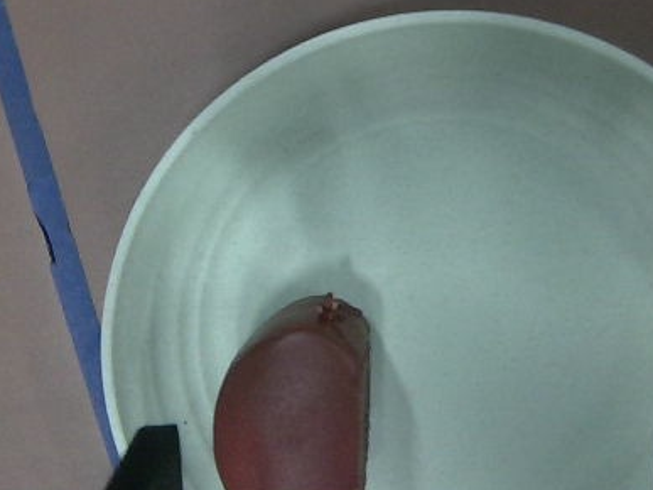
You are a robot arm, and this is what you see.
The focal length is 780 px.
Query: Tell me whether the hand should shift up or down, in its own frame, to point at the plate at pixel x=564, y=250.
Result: up
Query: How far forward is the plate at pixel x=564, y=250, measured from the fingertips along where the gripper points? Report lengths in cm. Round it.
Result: approx. 8 centimetres
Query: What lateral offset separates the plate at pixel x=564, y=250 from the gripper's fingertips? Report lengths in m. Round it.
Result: 0.05 metres right
